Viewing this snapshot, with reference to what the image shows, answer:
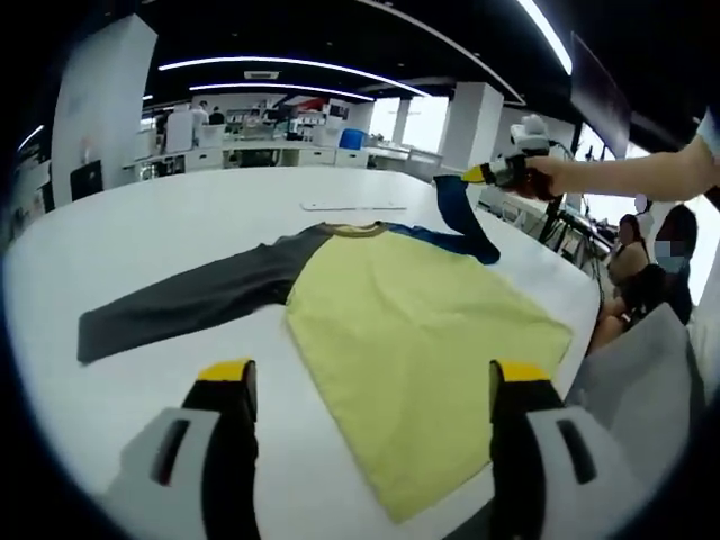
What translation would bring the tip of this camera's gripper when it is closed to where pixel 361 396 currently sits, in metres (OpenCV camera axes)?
(-0.005, 0.059, 0.051)

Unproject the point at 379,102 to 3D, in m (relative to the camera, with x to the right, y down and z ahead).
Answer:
(0.283, -5.118, 6.266)

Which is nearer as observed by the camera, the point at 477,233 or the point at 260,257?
the point at 260,257

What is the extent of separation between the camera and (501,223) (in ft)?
2.619

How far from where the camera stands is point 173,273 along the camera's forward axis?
9.76 inches

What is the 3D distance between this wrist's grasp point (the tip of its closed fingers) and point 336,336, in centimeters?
11.0

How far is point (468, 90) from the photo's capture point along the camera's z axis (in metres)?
3.498

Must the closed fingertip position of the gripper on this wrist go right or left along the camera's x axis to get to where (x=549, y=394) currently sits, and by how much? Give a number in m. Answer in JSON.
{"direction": "right", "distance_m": 0.069}

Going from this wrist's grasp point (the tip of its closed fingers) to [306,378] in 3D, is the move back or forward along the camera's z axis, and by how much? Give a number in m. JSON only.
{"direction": "forward", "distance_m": 0.058}

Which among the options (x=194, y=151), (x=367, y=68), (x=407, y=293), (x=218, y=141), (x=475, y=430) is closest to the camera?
(x=475, y=430)

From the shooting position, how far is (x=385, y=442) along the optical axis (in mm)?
141

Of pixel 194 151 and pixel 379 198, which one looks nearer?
pixel 379 198

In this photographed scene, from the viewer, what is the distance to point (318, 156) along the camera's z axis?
2277mm

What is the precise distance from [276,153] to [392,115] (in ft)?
15.403

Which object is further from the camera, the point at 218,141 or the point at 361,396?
the point at 218,141

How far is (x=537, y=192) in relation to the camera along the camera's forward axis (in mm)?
342

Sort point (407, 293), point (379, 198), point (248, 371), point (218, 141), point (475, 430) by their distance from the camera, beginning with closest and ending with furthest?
point (248, 371) < point (475, 430) < point (407, 293) < point (379, 198) < point (218, 141)

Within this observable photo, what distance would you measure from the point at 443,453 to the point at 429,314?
6.69 inches

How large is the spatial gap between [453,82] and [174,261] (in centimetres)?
573.3

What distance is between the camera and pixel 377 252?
1.283ft

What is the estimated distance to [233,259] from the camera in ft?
0.999

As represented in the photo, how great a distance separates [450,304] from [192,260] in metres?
0.380

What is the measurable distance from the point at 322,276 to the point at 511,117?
5949 millimetres

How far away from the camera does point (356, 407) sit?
166mm

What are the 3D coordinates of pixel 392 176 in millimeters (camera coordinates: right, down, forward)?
(110, -458, 1169)

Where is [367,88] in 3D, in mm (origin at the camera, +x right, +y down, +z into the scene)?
(-104, -5316, 5727)

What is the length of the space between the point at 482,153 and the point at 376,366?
495.5 centimetres
